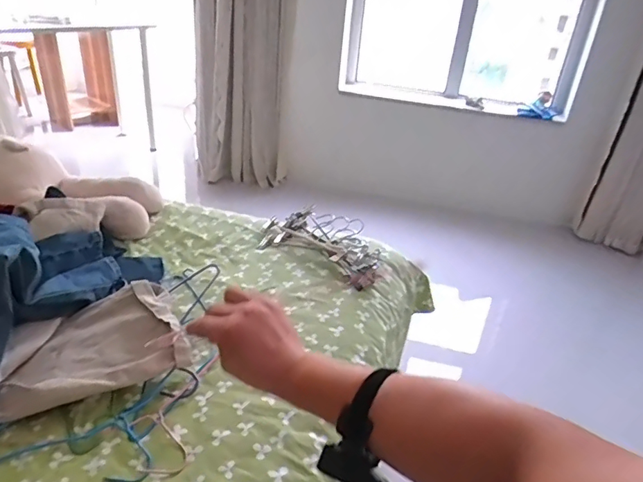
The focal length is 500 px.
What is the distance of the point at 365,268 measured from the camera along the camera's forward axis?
1079 mm

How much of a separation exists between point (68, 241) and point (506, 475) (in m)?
0.877

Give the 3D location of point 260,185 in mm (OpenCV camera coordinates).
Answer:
(-355, -323, 2915)

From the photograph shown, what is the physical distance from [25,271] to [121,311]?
0.165 m

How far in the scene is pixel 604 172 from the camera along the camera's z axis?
93.35 inches

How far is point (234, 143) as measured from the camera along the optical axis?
2.755 meters

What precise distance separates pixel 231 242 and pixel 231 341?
0.649 meters

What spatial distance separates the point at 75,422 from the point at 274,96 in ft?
7.061

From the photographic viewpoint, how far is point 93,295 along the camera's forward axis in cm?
92.1

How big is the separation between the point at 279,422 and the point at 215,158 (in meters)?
2.277

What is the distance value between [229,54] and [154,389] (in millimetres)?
2144

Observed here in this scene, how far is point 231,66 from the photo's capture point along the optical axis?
2.577m

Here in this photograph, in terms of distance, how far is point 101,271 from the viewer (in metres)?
0.960

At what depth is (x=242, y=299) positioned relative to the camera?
58.4 centimetres

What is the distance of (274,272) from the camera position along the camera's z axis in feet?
3.562

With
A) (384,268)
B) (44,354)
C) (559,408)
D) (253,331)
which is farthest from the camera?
(559,408)

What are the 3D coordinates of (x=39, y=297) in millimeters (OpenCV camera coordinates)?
(-464, 93, 821)

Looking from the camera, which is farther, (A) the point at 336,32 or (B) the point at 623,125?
(A) the point at 336,32

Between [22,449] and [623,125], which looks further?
[623,125]

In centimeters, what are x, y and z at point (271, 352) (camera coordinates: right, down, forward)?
(-5.4, 12.2, 54.2)

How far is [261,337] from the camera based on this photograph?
54.4cm

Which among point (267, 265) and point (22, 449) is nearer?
point (22, 449)

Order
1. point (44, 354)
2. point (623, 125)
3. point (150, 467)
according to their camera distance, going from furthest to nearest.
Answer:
point (623, 125)
point (44, 354)
point (150, 467)
